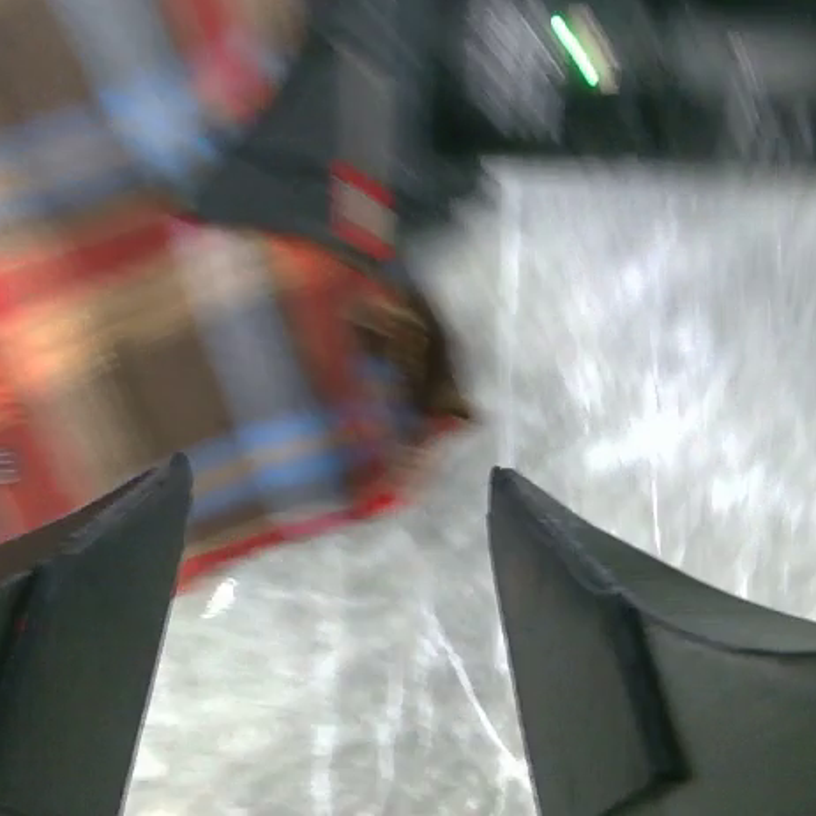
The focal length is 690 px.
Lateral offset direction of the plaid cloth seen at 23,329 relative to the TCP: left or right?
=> left
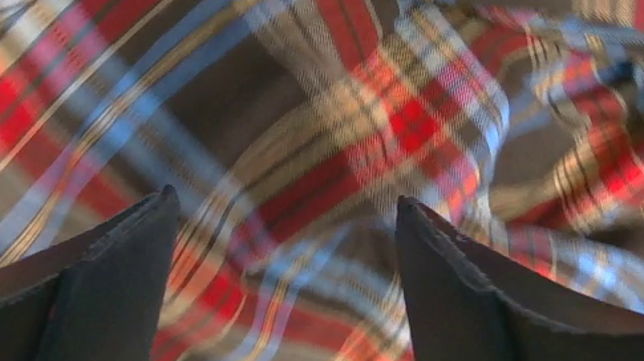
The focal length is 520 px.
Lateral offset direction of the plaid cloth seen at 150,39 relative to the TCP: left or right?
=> left
